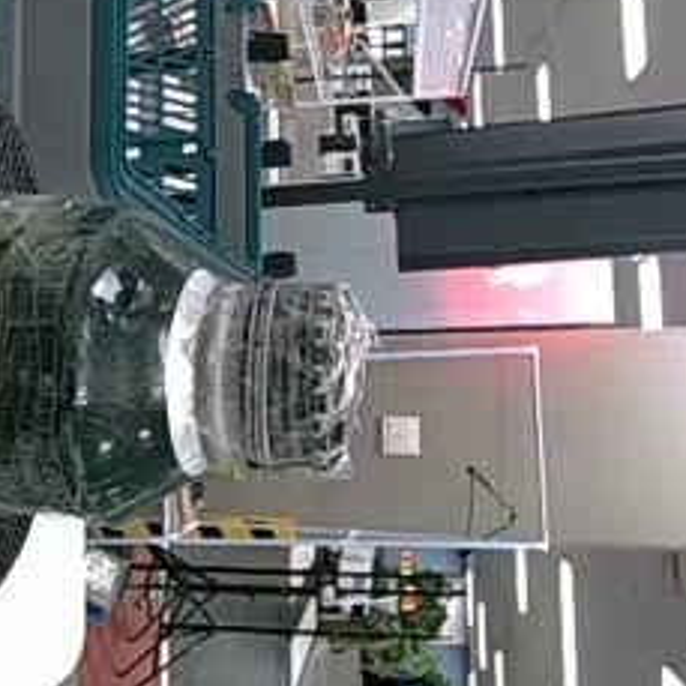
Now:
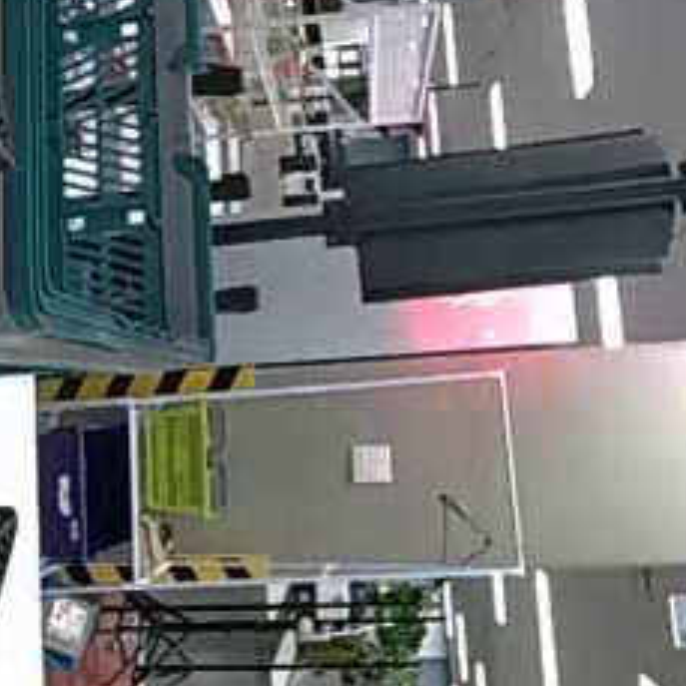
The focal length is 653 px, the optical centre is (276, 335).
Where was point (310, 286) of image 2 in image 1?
[347, 253]
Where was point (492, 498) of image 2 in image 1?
[520, 474]
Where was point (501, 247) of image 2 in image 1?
[541, 217]
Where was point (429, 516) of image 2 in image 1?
[456, 488]
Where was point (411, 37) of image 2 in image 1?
[459, 13]
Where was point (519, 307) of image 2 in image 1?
[558, 285]
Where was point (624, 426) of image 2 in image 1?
[658, 408]
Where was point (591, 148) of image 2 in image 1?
[639, 120]
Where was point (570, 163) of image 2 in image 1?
[616, 134]
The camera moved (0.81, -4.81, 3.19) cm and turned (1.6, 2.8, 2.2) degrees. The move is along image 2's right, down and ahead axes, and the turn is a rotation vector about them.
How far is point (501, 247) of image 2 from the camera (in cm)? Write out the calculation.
In image 1: (541, 217)
Lens distortion: small
With the camera's turn undone = (541, 217) rotated by (-1.6, -2.8, -2.2) degrees = (499, 228)
Parallax in y = 228 − 247 = -19 px
Pixels from centre = 228 − 335 = -107 px
Depth = (focal length × move down − pixels from centre × move ahead) / parallax = (653 × (-4.81) − (-107) × 3.19) / (-19) = (-3140.93 − (-341.33)) / (-19) = -2799.6 / (-19) = 147.3 cm
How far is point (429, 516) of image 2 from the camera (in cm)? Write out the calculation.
In image 1: (456, 488)
Lens distortion: small
With the camera's turn undone = (456, 488) rotated by (-1.6, -2.8, -2.2) degrees = (429, 499)
Parallax in y = 499 − 516 = -17 px
Pixels from centre = 499 − 335 = 164 px
Depth = (focal length × move down − pixels from centre × move ahead) / parallax = (653 × (-4.81) − 164 × 3.19) / (-17) = (-3140.93 − 523.16) / (-17) = -3664.09 / (-17) = 215.5 cm
